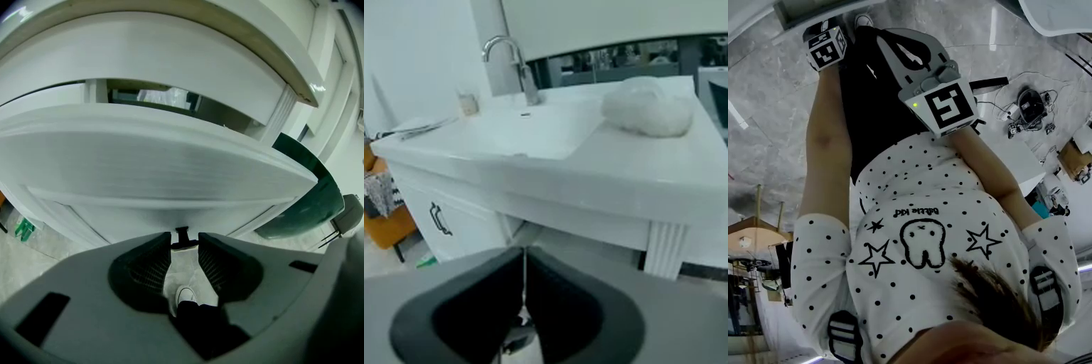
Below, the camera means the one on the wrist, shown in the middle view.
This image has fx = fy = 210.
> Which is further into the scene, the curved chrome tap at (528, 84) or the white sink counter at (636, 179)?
It would be the curved chrome tap.
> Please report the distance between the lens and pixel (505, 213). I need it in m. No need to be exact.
Its depth is about 0.41 meters.
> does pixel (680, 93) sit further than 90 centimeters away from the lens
no
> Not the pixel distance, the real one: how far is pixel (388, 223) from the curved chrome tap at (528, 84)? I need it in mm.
Roughly 1042 millimeters in a straight line.
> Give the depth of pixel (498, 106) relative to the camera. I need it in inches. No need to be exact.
33 inches from the camera.
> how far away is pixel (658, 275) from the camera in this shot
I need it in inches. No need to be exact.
12 inches or so.
